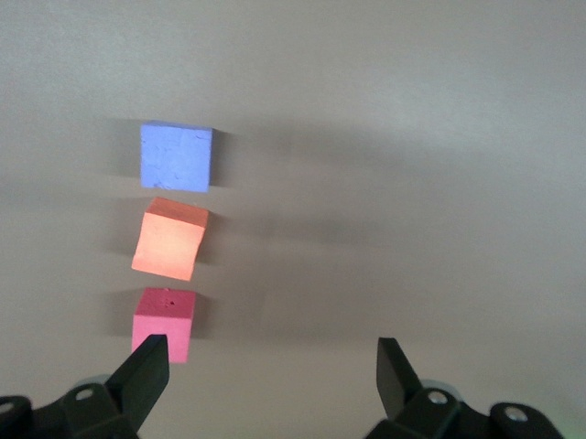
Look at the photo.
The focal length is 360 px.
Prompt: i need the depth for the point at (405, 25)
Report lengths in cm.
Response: That's 38.6 cm.

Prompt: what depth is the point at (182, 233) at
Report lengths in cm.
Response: Roughly 35.9 cm from the viewpoint.

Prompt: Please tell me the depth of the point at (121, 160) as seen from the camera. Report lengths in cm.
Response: About 37.7 cm.

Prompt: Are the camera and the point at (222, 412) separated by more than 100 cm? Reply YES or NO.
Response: NO

